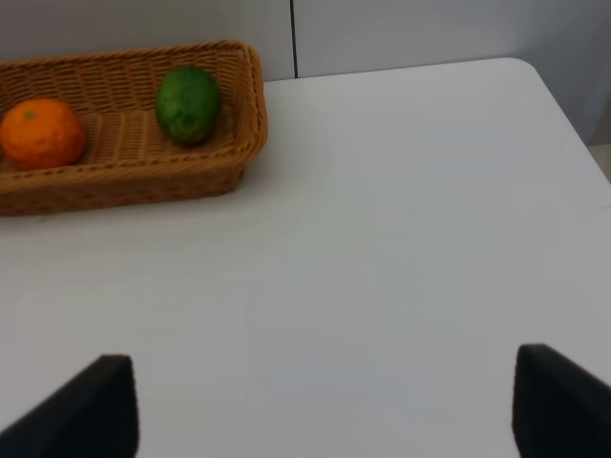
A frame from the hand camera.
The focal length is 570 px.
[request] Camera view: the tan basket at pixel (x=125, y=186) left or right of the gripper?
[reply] From what I can see, left.
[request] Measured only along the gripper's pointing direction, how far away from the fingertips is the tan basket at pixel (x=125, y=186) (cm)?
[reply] Approximately 35.4 cm.
